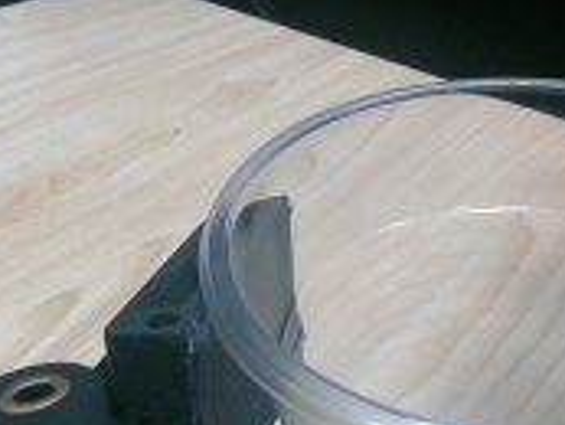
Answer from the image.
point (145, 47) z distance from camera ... 16 inches
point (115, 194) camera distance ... 12 inches
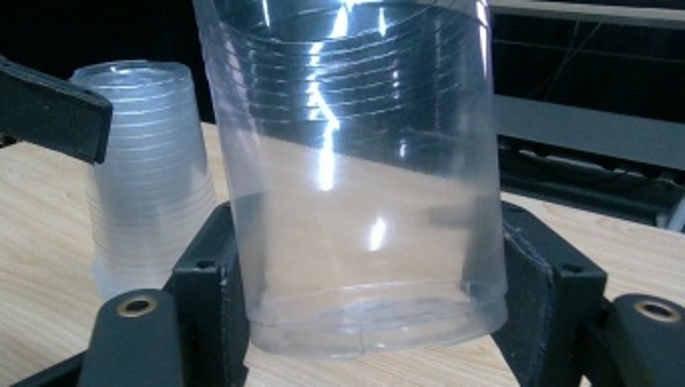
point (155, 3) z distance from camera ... 56 inches
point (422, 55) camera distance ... 3 inches
